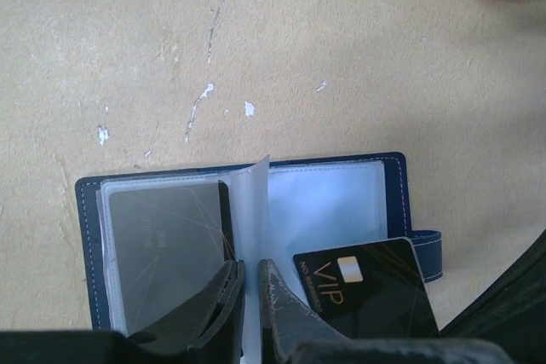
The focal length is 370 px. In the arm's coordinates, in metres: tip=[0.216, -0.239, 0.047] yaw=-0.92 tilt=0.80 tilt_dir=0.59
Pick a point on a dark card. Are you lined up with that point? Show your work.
Dark card: pixel (173, 220)
Going straight down, the gripper lands at: (250, 254)
Error right in the image ≈ -0.036 m
Error up in the image ≈ 0.017 m
Image right, in the arm's axes = (cos(yaw), sin(yaw)) = (cos(-0.92), sin(-0.92)) = (0.606, -0.796)
Image up, in the arm's axes = (-sin(yaw), cos(yaw)) = (0.796, 0.606)
Move = error right * image right + error up * image up = -0.036 * (0.606, -0.796) + 0.017 * (0.796, 0.606) = (-0.008, 0.039) m
Target = tip + move = (0.216, -0.239) + (-0.008, 0.039) = (0.208, -0.200) m
Length of the move = sqrt((-0.008)^2 + 0.039^2) = 0.040 m
Lined up (within 0.02 m)? 0.040 >= 0.02, so no
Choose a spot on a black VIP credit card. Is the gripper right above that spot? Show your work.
Black VIP credit card: pixel (361, 280)
Going straight down, the gripper lands at: (250, 254)
Error right in the image ≈ 0.043 m
Error up in the image ≈ -0.004 m
Image right, in the arm's axes = (cos(yaw), sin(yaw)) = (cos(-0.92), sin(-0.92)) = (0.606, -0.796)
Image up, in the arm's axes = (-sin(yaw), cos(yaw)) = (0.796, 0.606)
Move = error right * image right + error up * image up = 0.043 * (0.606, -0.796) + (-0.004) * (0.796, 0.606) = (0.023, -0.037) m
Target = tip + move = (0.216, -0.239) + (0.023, -0.037) = (0.239, -0.276) m
Length of the move = sqrt(0.023^2 + (-0.037)^2) = 0.044 m
Lined up (within 0.02 m)? 0.044 >= 0.02, so no
